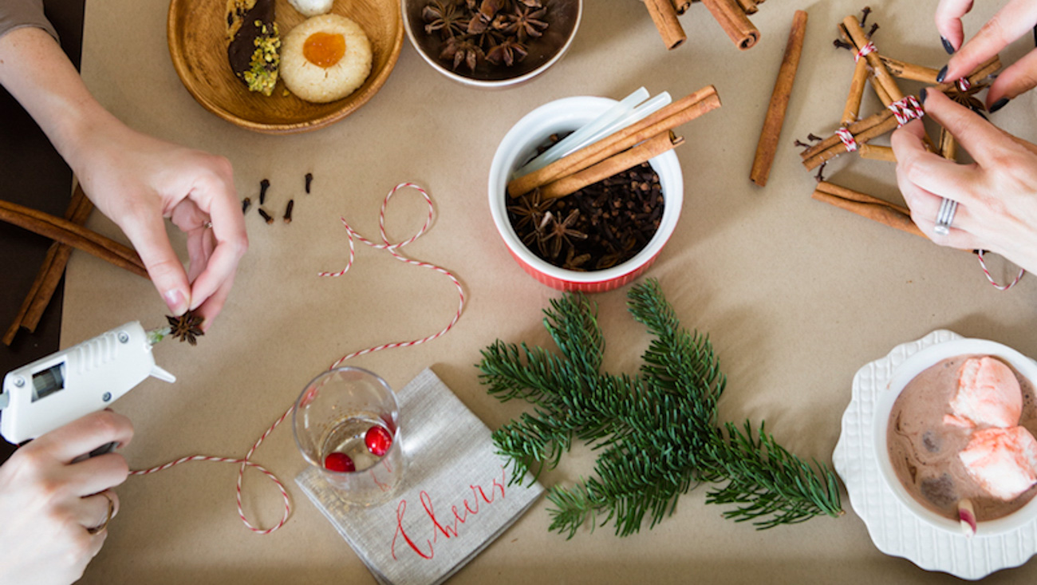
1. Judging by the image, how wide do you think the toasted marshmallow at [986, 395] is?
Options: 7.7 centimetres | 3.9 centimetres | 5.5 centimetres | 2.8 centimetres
3.9 centimetres
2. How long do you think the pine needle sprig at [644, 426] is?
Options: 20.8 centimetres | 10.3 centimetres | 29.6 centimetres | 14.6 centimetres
20.8 centimetres
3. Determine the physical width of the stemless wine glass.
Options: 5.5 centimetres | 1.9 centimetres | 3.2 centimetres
5.5 centimetres
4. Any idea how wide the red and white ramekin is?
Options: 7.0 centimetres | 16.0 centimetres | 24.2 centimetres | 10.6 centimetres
10.6 centimetres
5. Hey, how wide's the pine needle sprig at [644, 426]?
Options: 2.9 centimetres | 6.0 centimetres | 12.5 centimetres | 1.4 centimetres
12.5 centimetres
